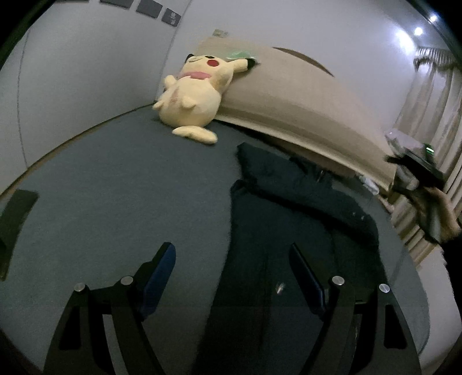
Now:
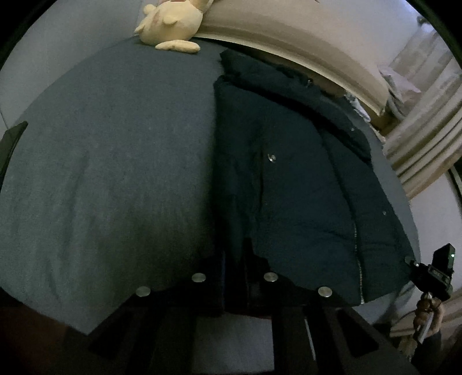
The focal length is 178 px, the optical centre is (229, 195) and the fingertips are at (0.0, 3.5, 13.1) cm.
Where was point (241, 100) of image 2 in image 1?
[256, 213]
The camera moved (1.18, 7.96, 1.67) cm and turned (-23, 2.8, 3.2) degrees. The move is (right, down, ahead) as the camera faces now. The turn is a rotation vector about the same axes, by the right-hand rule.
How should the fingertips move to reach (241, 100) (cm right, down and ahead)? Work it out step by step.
In image 1: (256, 213)
Lens distortion: too large to triangulate
Depth ≈ 28.0 cm
Right of the camera ≈ 2.1 cm
Down from the camera ≈ -16.6 cm
Offset = (right, down, depth) - fingertips = (2.1, -16.6, 28.0) - (0.0, 3.5, 13.1) = (2.1, -20.1, 14.9) cm
Between the fingers? no
